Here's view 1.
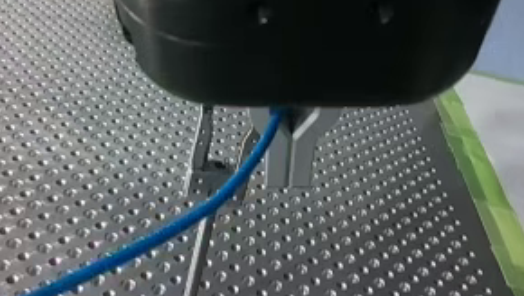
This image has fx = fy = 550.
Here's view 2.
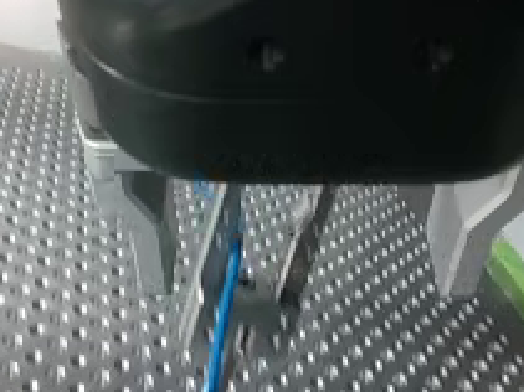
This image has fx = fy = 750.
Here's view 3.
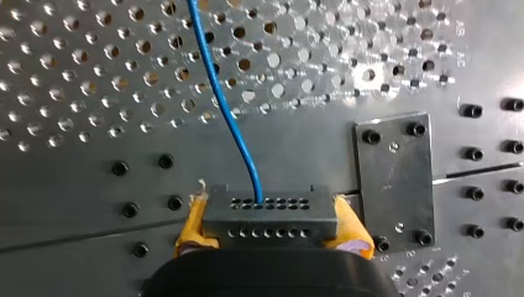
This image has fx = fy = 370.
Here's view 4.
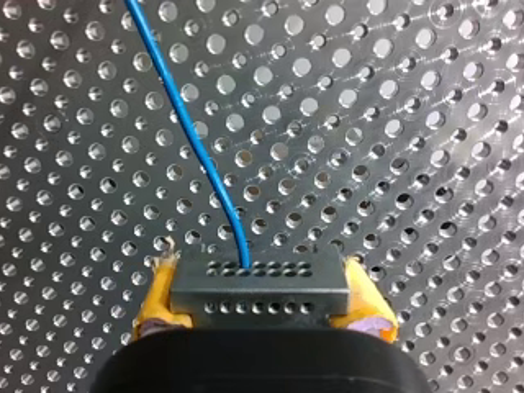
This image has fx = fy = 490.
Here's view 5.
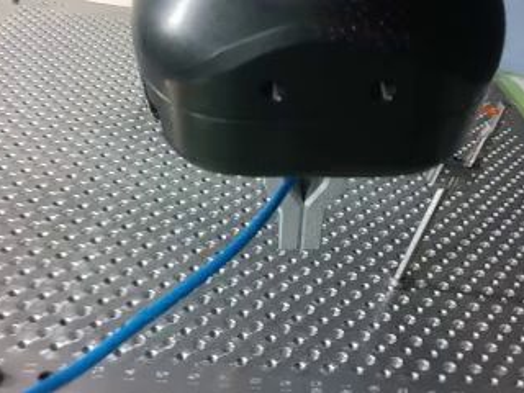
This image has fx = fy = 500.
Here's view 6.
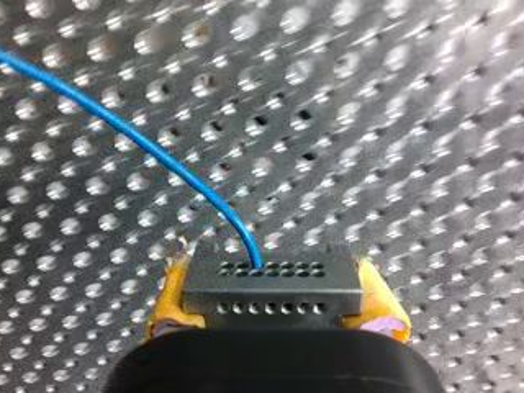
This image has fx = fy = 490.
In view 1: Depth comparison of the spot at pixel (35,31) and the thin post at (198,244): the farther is the spot at pixel (35,31).
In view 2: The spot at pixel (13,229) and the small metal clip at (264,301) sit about 11 in from each other.
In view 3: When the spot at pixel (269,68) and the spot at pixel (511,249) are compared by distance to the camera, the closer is the spot at pixel (269,68).
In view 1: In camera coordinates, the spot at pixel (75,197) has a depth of 16 in.
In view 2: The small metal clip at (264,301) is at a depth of 8 in.
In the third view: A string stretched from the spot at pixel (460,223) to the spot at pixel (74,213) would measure 11 in.
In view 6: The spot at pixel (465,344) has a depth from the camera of 11 in.
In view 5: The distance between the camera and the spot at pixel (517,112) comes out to 29 in.
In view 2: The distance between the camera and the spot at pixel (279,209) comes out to 22 in.
